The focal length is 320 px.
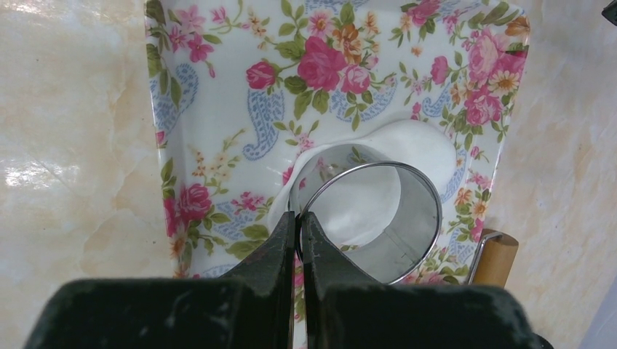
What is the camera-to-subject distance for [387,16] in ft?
0.523

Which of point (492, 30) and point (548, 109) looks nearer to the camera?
point (492, 30)

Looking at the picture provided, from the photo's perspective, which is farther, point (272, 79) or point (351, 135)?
point (351, 135)

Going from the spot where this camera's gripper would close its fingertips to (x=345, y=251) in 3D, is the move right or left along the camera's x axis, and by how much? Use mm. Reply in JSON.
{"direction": "right", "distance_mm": 26}

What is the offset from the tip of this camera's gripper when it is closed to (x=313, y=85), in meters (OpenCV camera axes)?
(0.006, -0.065, 0.004)

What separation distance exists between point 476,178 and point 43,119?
9.88 inches

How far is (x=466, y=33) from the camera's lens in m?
0.185

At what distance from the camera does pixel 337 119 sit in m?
0.165

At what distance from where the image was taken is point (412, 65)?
0.575 ft

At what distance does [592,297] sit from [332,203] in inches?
20.17

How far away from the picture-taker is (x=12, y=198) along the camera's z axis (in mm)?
119

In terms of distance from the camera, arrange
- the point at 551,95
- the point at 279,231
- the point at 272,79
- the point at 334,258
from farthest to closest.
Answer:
1. the point at 551,95
2. the point at 272,79
3. the point at 279,231
4. the point at 334,258

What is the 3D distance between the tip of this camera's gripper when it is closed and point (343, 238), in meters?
0.046

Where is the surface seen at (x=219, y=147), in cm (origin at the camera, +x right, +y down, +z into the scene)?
(-4.1, -1.4, 14.4)

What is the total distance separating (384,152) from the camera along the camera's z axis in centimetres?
17.5

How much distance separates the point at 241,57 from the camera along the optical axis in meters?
0.136

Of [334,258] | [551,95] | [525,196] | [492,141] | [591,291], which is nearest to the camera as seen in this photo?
[334,258]

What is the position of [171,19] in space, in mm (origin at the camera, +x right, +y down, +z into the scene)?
(-53, -61, 121)

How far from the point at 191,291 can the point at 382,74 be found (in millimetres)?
159

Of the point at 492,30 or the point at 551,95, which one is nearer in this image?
the point at 492,30

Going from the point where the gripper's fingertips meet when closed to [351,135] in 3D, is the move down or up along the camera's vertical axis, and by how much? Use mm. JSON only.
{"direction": "up", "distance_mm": 43}

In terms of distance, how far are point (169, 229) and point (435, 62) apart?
0.549ft

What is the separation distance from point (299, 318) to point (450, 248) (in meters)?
0.132

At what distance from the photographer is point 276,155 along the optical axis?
0.156 meters

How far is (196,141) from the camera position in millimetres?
140

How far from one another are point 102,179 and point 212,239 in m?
0.056

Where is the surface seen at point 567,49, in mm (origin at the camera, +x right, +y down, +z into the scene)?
(198, -98, 238)
